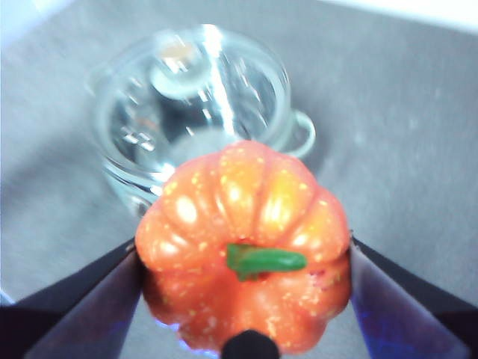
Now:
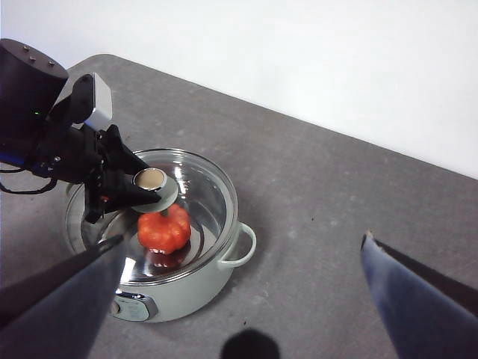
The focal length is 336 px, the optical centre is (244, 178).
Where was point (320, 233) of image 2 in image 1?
[394, 137]
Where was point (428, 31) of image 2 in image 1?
out of view
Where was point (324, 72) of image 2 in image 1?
out of view
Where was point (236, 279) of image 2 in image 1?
hidden
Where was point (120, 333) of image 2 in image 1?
hidden
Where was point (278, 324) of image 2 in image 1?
hidden
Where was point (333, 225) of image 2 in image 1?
[412, 127]
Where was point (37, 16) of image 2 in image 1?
out of view
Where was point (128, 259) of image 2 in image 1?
[167, 167]
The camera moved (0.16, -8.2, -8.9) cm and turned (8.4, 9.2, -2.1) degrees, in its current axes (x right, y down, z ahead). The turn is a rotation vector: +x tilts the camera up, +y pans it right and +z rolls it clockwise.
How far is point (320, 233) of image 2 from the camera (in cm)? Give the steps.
Same point in image 1: (394, 137)
Lens distortion: small
Corrected for the turn = (394, 137) rotated by (-8.4, -9.2, 2.1) degrees = (333, 192)
Disparity in y = 192 − 233 = -41 px
Pixels from centre = 192 − 178 = 14 px
Depth = (focal length × move down − pixels from centre × move ahead) ÷ disparity = (336 × (-8.2) − 14 × (-8.9)) ÷ (-41) = (-2755.2 − (-124.6)) ÷ (-41) = -2630.6 ÷ (-41) = 64.2 cm
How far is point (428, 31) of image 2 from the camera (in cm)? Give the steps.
Same point in image 1: out of view, so can't triangulate
Depth ≈ 61.9 cm
